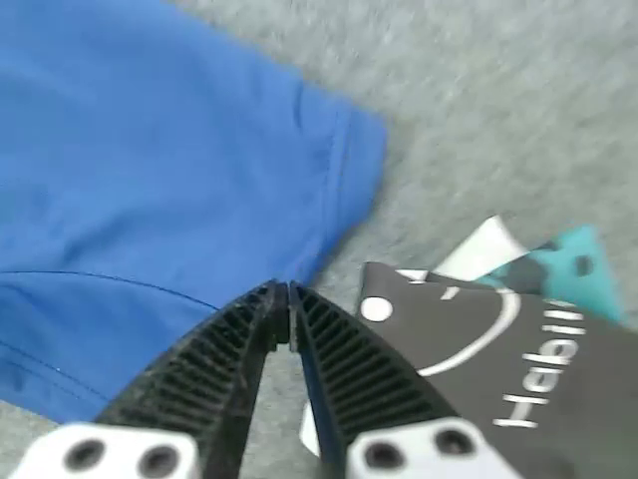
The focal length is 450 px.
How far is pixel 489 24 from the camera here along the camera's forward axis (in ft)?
0.687

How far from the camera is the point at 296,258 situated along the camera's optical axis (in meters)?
0.220

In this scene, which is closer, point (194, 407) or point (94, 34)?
point (194, 407)

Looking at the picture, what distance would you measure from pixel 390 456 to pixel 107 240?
17.7cm

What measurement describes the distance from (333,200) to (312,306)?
98mm

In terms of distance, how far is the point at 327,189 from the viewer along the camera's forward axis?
0.705ft

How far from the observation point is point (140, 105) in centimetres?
20.1

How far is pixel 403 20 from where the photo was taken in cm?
20.6

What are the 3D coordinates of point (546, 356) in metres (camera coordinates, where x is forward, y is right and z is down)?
(0.205, 0.100, 0.053)

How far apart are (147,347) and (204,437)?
0.157 meters

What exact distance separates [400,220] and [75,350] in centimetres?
17.2

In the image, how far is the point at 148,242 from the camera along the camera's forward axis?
212 millimetres

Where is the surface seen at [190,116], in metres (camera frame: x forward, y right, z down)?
(0.204, -0.062, -0.056)

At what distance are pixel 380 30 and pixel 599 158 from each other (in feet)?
0.419

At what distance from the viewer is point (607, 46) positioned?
0.217m

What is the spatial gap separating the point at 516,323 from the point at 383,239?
0.237 ft

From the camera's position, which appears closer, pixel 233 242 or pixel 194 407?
pixel 194 407

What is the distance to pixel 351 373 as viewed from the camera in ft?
0.316

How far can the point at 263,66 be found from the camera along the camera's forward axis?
20.2cm

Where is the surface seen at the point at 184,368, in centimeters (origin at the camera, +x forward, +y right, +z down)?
(9.5, -3.0, 2.7)

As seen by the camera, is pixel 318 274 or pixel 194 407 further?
pixel 318 274
